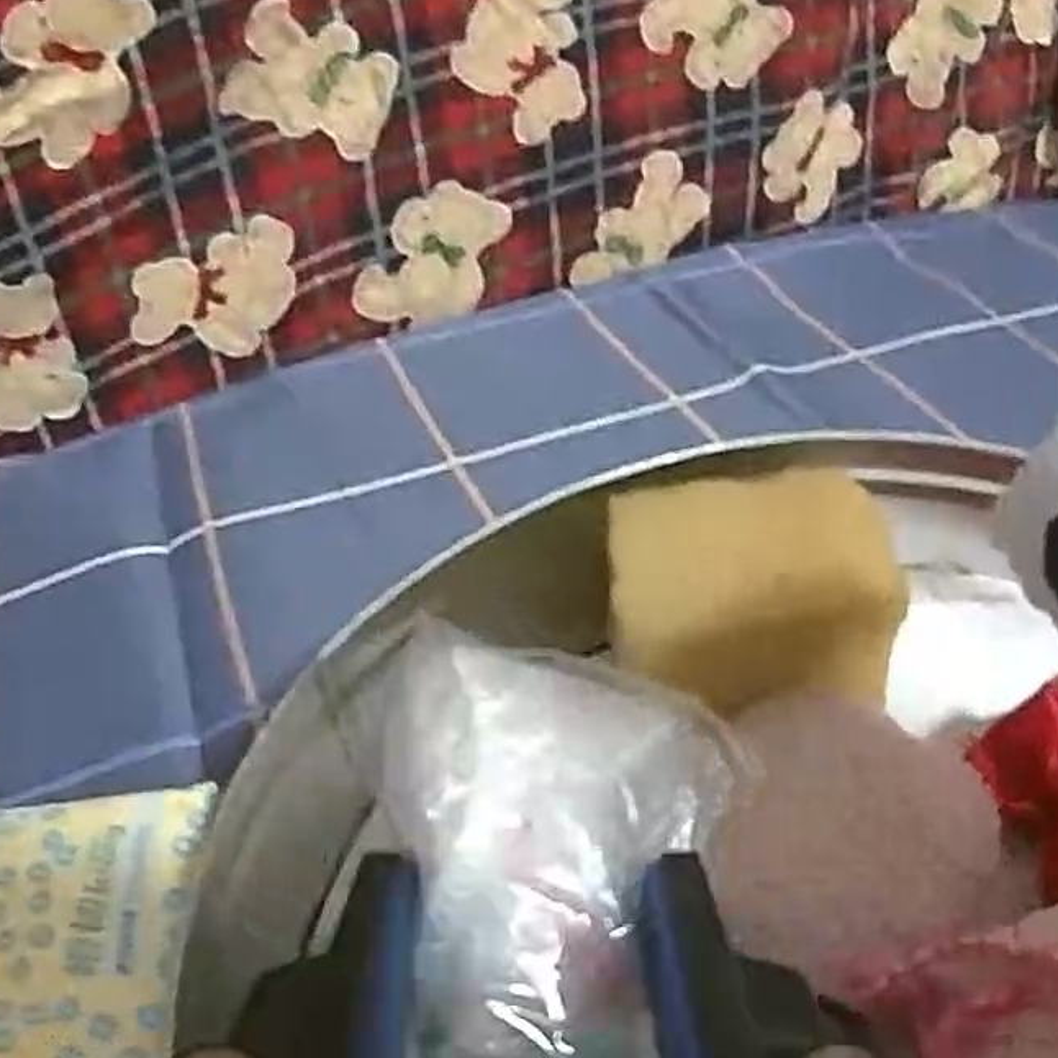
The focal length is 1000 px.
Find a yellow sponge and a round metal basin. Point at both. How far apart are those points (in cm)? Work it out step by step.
Yellow sponge: at (742, 578), depth ≈ 21.2 cm
Round metal basin: at (293, 760), depth ≈ 19.3 cm
Difference across the image ≈ 9.9 cm
Depth difference = 21.2 − 19.3 = 1.9 cm
Distance = √(difference across the image² + depth difference²) = √(9.9² + 1.9²) = 10.1 cm
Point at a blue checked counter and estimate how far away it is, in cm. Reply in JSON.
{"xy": [35, 593], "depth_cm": 32.1}
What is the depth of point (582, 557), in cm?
24.0
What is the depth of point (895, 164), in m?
0.477
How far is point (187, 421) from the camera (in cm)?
39.0
